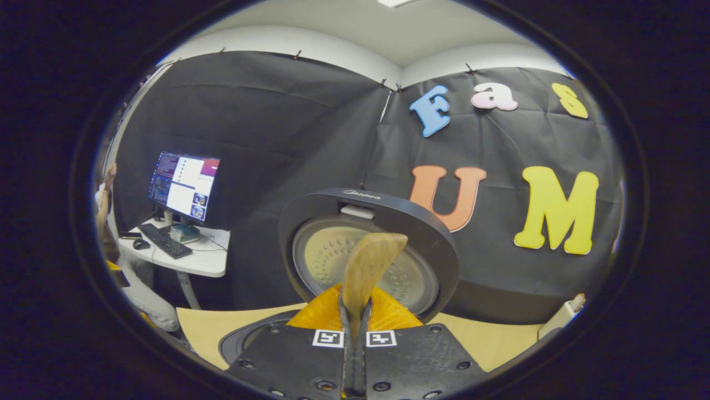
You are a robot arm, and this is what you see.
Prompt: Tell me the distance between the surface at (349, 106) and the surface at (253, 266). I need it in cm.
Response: 125.6 centimetres

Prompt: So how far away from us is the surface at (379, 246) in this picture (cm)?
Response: 10.4 centimetres

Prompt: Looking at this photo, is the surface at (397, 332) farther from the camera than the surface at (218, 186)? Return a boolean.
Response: false

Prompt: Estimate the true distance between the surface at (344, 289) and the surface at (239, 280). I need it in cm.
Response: 112.4 centimetres

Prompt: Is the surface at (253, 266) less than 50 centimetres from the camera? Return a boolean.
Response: false

